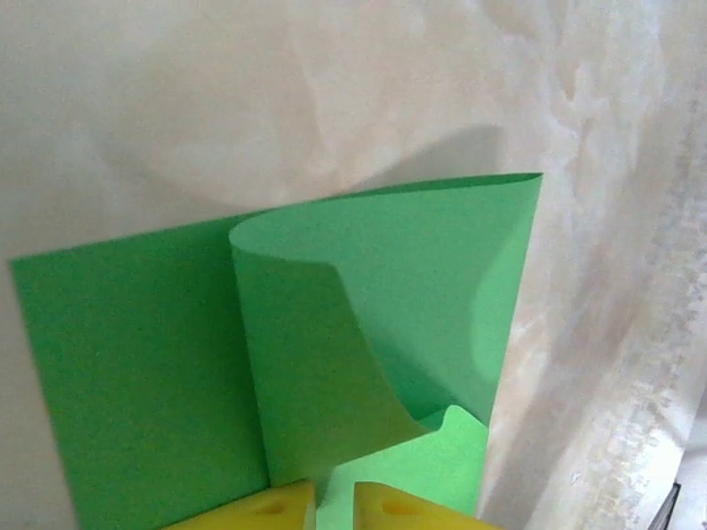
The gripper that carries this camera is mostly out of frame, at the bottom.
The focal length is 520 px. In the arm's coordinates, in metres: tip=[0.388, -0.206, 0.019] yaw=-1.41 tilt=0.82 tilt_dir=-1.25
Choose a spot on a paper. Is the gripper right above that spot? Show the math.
Paper: at (222, 360)
Where the gripper would land: (328, 504)
Error right in the image ≈ -0.019 m
Error up in the image ≈ 0.033 m
Image right, in the arm's axes = (cos(yaw), sin(yaw)) = (cos(-1.41), sin(-1.41)) = (0.160, -0.987)
Image up, in the arm's axes = (-sin(yaw), cos(yaw)) = (0.987, 0.160)
Move = error right × image right + error up × image up = -0.019 × (0.160, -0.987) + 0.033 × (0.987, 0.160) = (0.030, 0.024) m
Goal = tip + move = (0.388, -0.206) + (0.030, 0.024) = (0.418, -0.182) m
Length of the move = √(0.030² + 0.024²) = 0.038 m
Lined up (within 0.02 m)? 0.038 ≥ 0.02, so no
